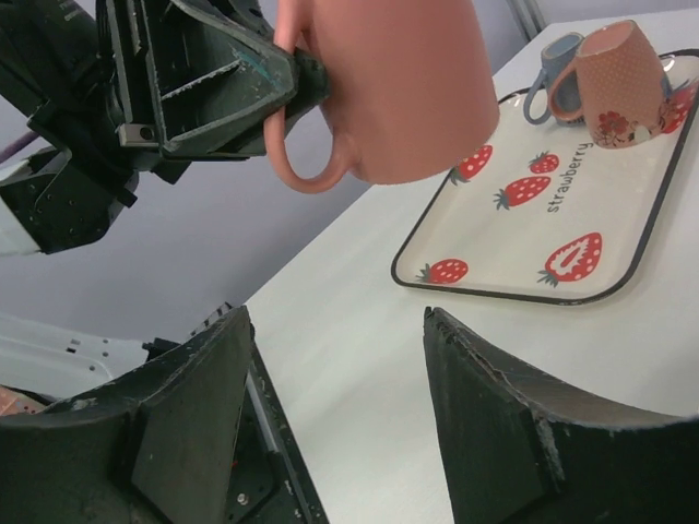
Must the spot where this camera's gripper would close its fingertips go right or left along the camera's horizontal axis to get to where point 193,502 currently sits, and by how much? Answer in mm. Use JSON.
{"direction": "left", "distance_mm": 26}

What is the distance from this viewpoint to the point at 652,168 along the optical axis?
0.449 m

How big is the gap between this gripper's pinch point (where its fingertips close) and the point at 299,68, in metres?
0.097

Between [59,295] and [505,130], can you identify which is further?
[59,295]

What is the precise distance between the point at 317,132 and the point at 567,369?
1.762 feet

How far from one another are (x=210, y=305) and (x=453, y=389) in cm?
73.4

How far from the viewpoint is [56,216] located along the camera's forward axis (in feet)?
1.029

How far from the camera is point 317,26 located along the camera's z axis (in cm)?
18.4

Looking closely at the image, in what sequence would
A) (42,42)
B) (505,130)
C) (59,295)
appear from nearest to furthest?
(42,42), (505,130), (59,295)

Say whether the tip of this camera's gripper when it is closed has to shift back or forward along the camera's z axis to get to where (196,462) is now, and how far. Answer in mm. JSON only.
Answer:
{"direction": "back", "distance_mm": 57}

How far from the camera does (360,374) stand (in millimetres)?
497

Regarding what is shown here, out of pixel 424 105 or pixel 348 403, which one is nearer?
pixel 424 105

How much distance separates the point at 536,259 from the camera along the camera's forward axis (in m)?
0.459

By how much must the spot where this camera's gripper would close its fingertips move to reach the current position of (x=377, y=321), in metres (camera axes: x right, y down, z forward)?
(0.036, 0.051, 0.389)

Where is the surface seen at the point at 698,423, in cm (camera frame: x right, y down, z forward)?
(3.0, 1.4, 4.0)

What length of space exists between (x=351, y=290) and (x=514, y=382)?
52.4 cm

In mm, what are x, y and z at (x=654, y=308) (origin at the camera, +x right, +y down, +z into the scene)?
(232, 35, 360)

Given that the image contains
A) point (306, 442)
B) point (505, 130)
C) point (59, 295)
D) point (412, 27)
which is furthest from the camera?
point (59, 295)

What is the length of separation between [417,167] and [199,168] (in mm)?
574

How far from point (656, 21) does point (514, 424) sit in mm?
734

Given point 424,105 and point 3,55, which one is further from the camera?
point 3,55

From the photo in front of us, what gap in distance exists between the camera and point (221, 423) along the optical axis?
11.0 cm

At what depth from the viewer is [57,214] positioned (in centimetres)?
31.3

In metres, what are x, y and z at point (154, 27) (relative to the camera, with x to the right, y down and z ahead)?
(-0.089, -0.106, 0.212)

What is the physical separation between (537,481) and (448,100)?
0.161 metres

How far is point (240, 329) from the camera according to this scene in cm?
13.1

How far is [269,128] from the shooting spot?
0.632 ft
